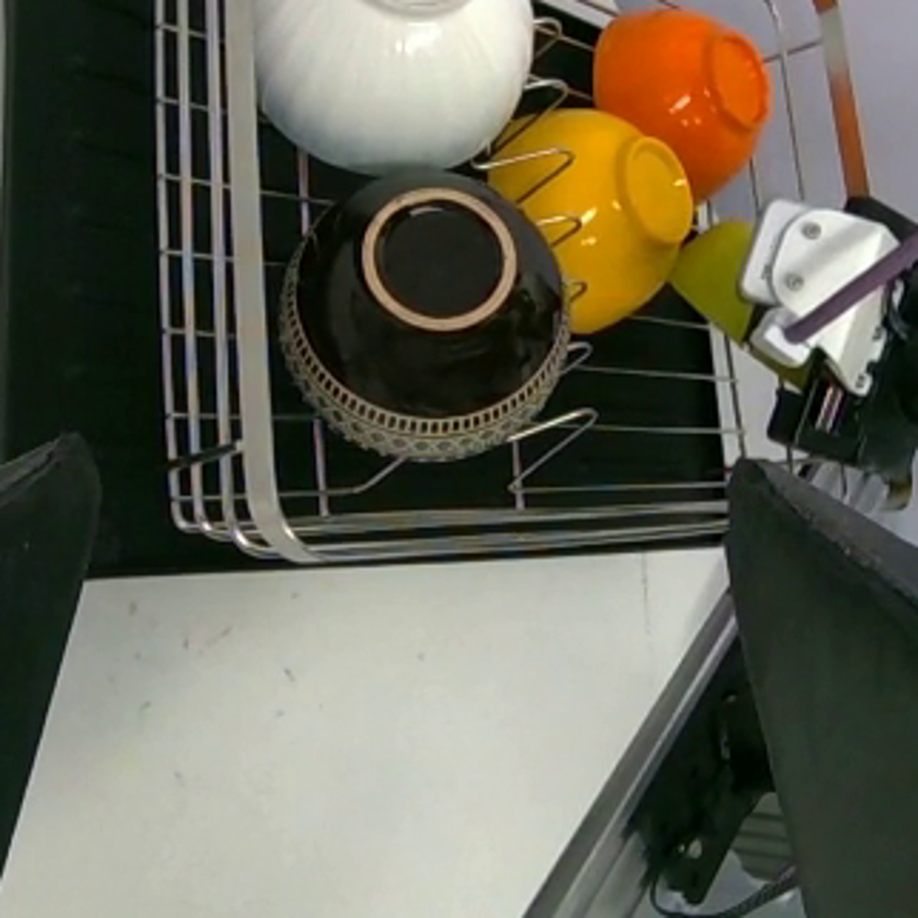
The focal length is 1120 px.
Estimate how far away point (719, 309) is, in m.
0.485
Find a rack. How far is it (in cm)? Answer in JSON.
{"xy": [637, 443], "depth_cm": 58.6}
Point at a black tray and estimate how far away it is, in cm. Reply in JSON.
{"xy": [78, 349], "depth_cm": 39.6}
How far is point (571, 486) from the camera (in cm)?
53.7
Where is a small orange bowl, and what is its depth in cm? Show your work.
Pixel: (674, 72)
Opposite edges: (614, 20), (755, 149)
Span in pixels = √((755 - 614)² + (149 - 20)²) = 191 px
Physical span ≈ 10.3 cm
Distance = focal length · physical span / span in pixels = 1120 · 10.3 / 191 = 60.4 cm
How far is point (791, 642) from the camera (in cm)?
12.0
